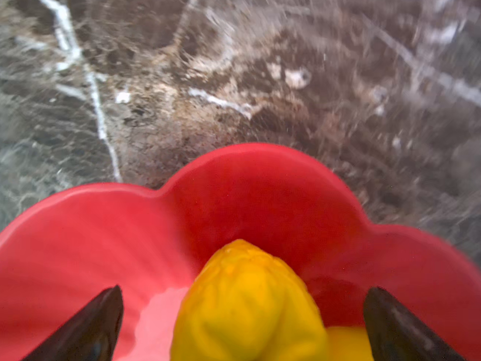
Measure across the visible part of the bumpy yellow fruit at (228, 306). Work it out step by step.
Actual size: about 4.9 cm
Edge pixels: (180, 306), (316, 306)
Size in the image = 316 - 180 = 136 px
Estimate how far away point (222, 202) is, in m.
0.117
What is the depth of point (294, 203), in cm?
11.4
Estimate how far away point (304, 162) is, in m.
0.102
